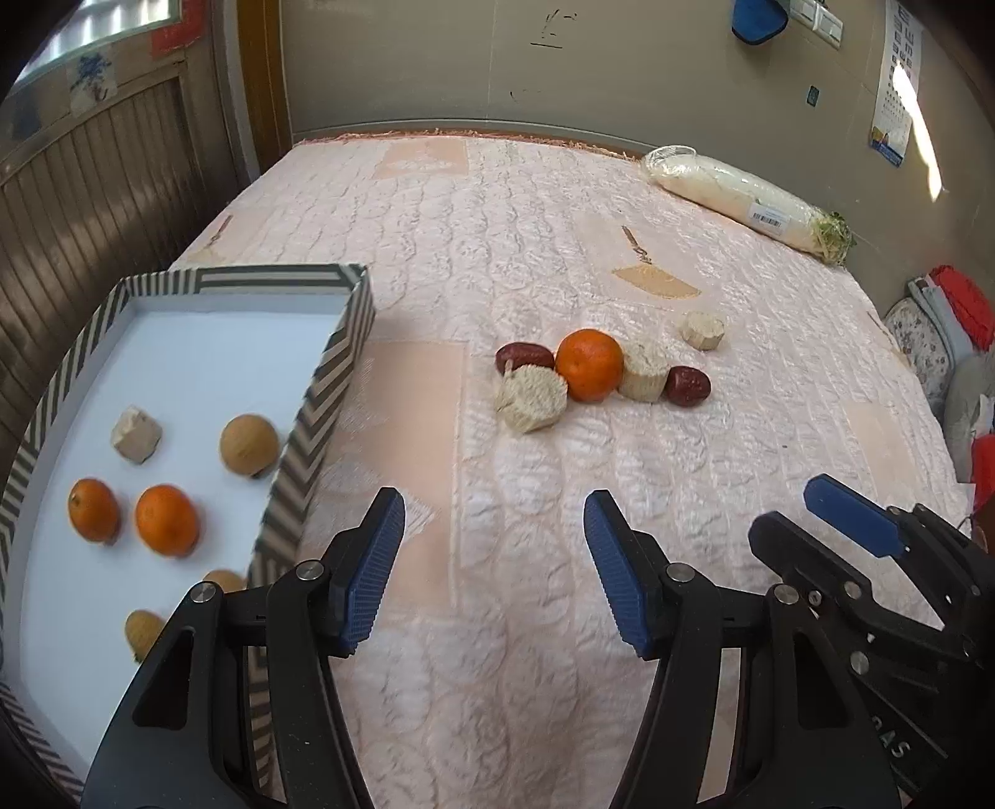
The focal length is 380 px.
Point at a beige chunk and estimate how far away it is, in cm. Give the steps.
Pixel: (530, 400)
Edges: (495, 399), (566, 399)
Size in the image = 566 - 495 = 71 px
Real size ~ 3.2 cm
Depth = focal length * real size / size in the image = 380 * 3.2 / 71 = 17.1 cm
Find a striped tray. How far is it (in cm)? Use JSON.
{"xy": [226, 287], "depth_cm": 19.1}
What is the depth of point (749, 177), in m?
0.322
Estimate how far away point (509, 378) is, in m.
0.175
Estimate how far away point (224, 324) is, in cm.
19.9
